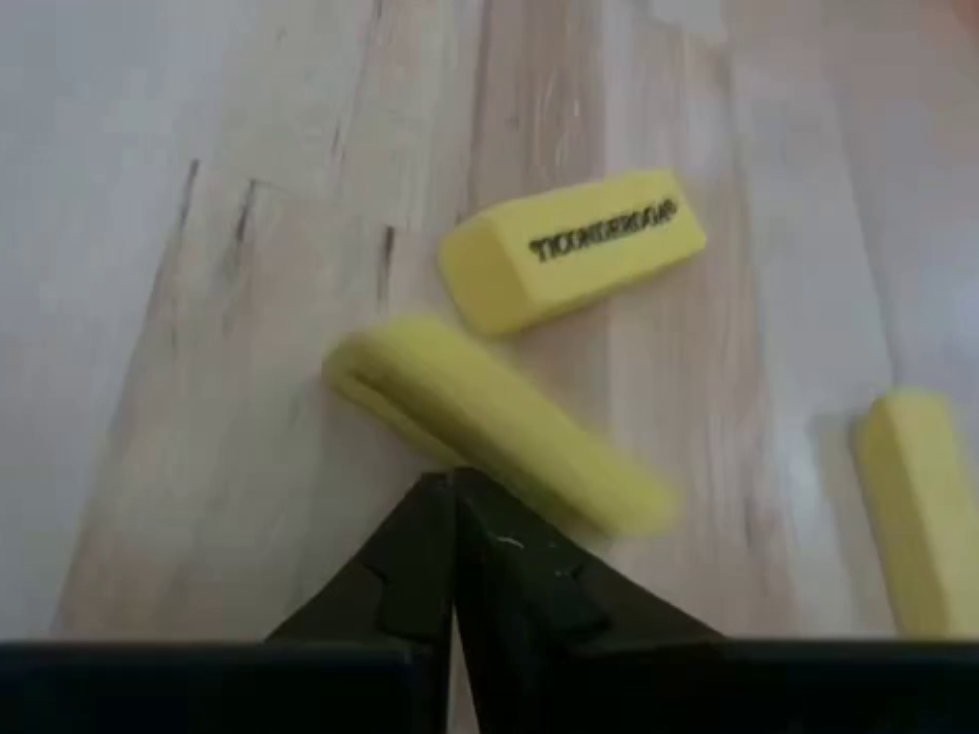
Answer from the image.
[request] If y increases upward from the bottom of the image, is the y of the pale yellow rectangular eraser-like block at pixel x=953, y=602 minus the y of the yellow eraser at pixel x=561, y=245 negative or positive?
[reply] negative
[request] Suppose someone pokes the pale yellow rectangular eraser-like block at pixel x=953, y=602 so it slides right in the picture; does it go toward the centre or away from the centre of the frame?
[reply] away from the centre
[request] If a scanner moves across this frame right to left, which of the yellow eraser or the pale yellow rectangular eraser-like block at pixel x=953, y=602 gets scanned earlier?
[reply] the pale yellow rectangular eraser-like block
